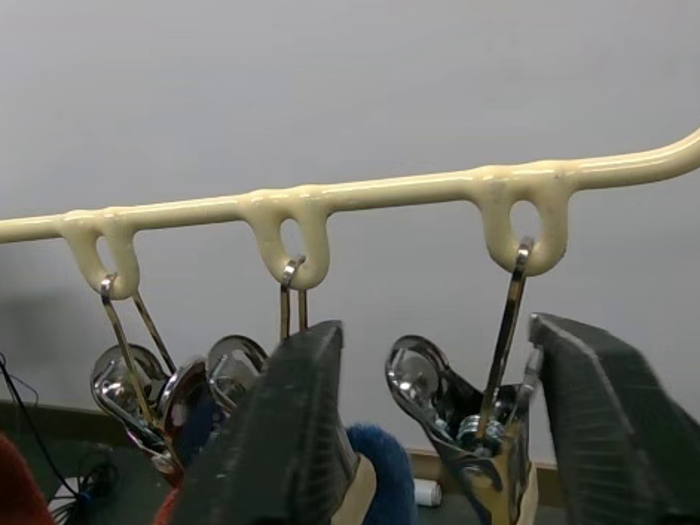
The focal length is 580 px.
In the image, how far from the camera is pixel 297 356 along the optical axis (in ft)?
0.28

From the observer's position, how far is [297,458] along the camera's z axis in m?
0.07

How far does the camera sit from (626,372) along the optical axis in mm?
75

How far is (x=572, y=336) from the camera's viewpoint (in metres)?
0.09

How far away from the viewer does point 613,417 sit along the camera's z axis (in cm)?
6.8

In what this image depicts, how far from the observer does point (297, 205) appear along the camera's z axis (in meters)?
0.13

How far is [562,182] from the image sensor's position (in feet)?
0.38
